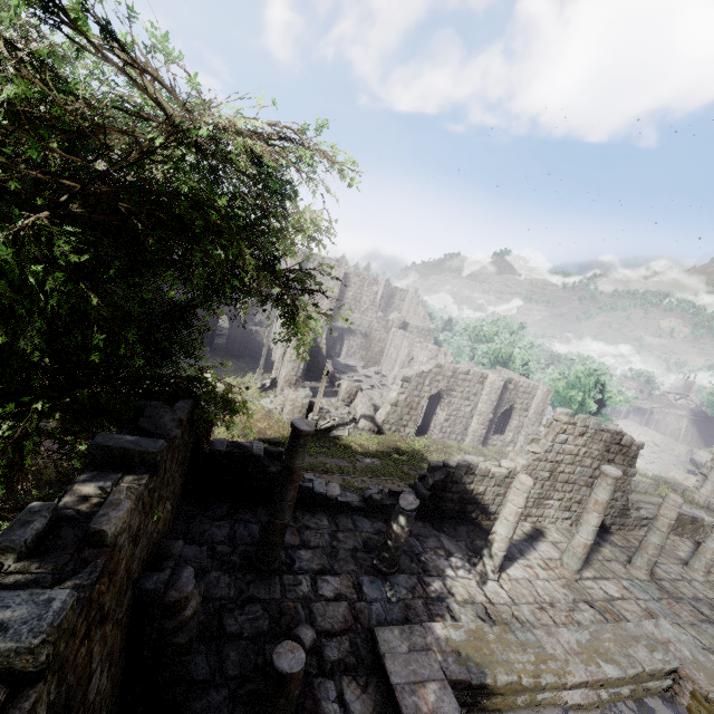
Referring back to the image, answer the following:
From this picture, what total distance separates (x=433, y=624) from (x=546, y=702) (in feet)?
9.32

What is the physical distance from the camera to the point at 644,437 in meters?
59.1

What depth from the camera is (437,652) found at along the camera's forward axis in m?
7.81

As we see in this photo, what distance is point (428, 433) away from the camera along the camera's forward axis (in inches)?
1084

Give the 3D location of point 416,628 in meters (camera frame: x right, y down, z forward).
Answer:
(1.38, 6.28, 8.26)

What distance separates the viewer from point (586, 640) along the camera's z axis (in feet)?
30.7

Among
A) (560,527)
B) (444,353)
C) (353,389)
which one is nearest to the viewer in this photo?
(560,527)

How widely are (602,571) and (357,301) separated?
1375 inches

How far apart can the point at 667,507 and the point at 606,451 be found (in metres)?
2.66

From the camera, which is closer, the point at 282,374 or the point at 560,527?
the point at 560,527

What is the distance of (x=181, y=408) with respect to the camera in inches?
233

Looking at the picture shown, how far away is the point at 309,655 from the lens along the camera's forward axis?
7.38 meters

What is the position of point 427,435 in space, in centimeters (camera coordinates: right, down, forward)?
(548, 608, 2761)

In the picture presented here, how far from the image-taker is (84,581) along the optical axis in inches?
114

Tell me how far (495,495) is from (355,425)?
11762mm

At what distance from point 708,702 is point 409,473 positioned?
13.1 m

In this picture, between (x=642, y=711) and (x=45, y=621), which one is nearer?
(x=45, y=621)

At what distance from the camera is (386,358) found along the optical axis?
150 ft

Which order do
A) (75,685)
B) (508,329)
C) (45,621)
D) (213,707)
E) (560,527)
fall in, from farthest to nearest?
(508,329), (560,527), (213,707), (75,685), (45,621)

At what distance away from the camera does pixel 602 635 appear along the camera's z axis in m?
9.64

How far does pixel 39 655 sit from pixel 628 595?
52.6 ft

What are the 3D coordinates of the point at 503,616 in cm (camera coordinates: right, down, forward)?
(403, 712, 980)

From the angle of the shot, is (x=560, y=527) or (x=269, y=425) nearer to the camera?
(x=560, y=527)
